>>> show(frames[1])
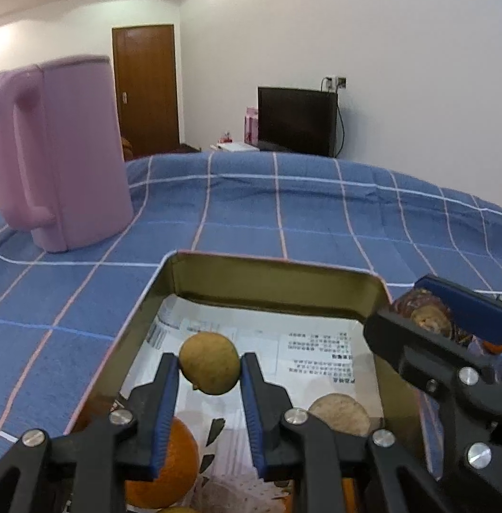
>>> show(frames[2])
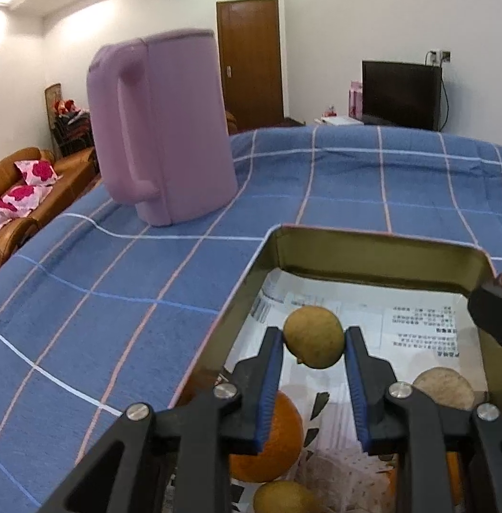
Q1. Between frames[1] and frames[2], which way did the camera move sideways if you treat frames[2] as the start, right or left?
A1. Right.

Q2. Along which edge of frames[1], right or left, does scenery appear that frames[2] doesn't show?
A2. Right.

